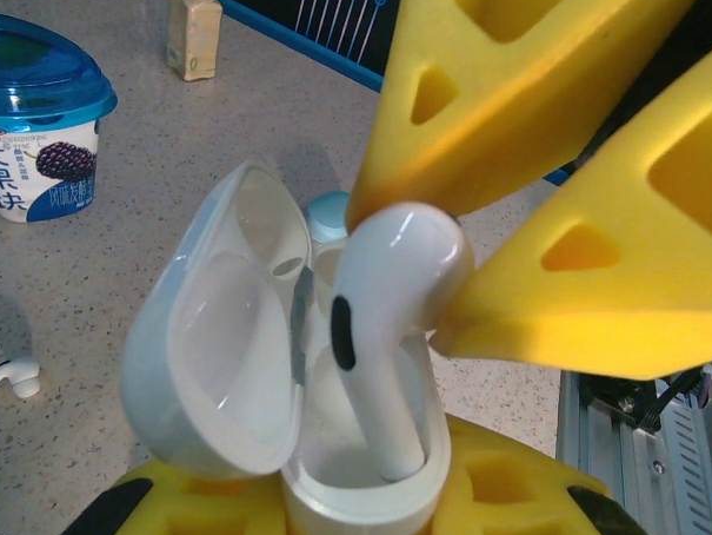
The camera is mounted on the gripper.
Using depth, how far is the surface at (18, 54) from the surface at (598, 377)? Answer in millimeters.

487mm

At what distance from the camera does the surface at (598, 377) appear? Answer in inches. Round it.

15in

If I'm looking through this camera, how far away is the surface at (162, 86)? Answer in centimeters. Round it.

49cm

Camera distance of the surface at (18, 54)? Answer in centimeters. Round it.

28cm

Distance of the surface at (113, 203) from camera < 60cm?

Yep

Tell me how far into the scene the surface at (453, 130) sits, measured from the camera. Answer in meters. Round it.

0.05m

